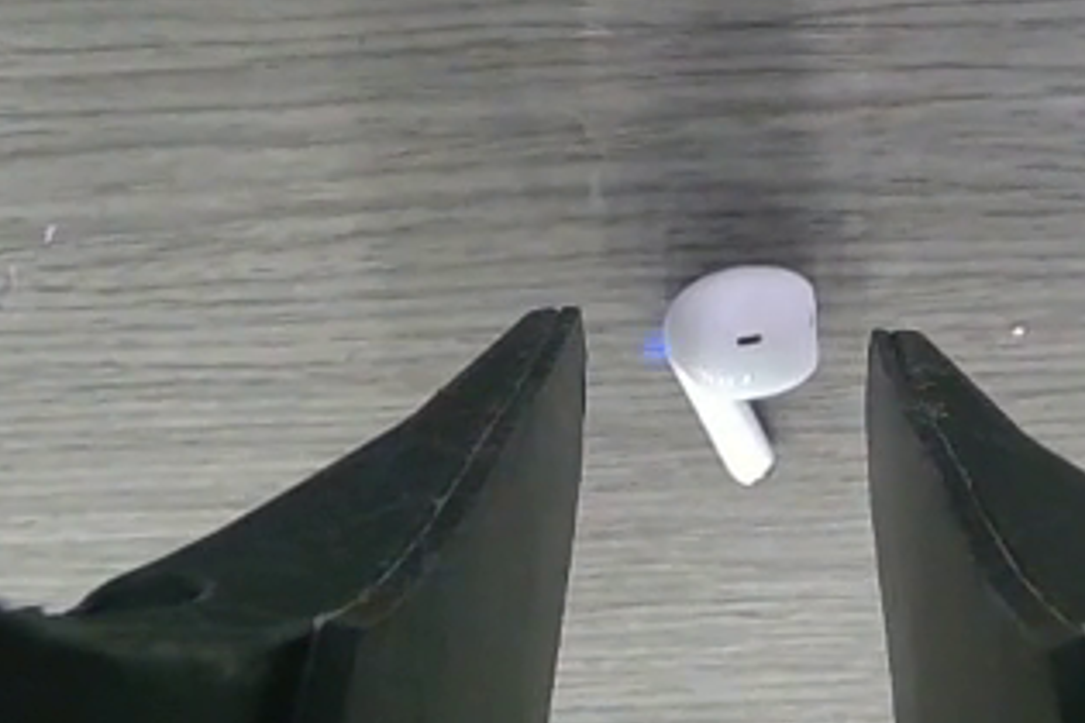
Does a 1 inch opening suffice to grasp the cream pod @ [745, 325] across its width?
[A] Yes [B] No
[A] Yes
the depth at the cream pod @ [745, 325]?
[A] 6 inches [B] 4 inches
[A] 6 inches
